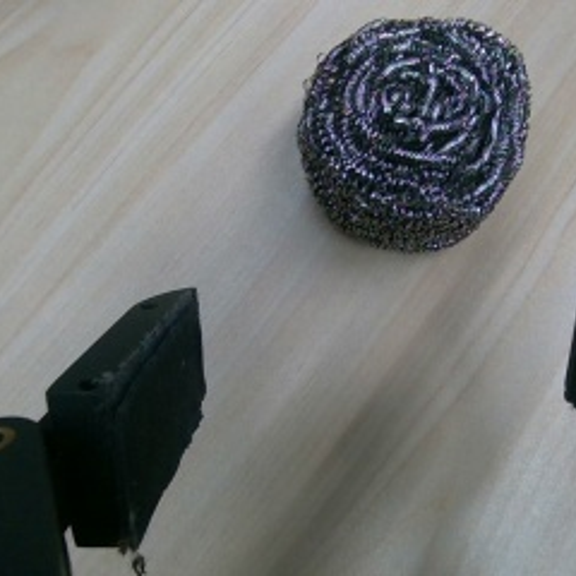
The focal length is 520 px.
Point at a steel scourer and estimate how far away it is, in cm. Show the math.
Pixel: (416, 130)
Opposite edges: (298, 134), (526, 134)
Size in the image = 526 − 298 = 228 px
Actual size ≈ 5.4 cm
Depth = focal length × actual size ÷ size in the image = 520 × 5.4 ÷ 228 = 12.3 cm
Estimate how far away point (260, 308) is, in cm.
14.8
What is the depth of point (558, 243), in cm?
15.3
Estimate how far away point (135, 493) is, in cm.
6.9
